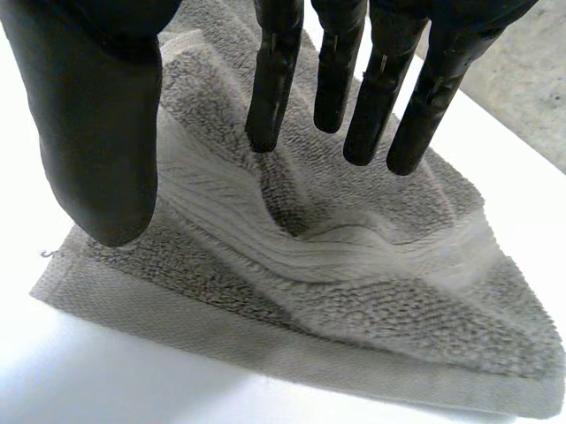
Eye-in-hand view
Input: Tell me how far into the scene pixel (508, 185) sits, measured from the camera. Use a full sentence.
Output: The z-distance from the camera to pixel (508, 185) is 49 cm.
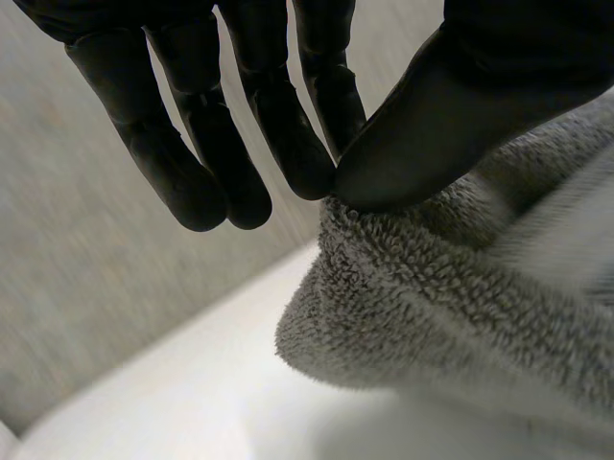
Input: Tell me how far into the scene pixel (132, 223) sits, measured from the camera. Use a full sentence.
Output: The z-distance from the camera to pixel (132, 223) is 63 cm.
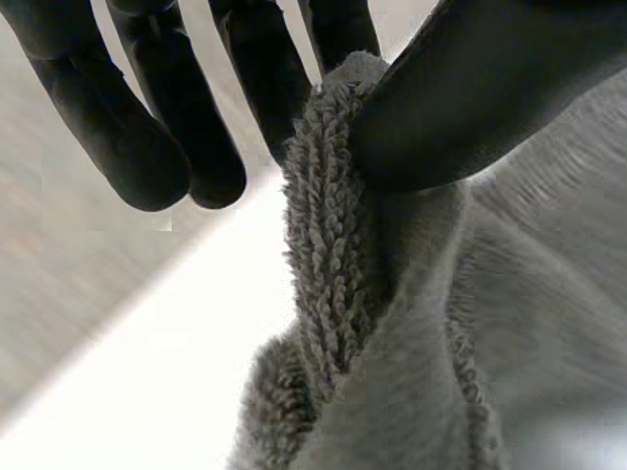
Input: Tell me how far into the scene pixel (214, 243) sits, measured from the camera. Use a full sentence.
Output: The z-distance from the camera to pixel (214, 243) is 68 cm.
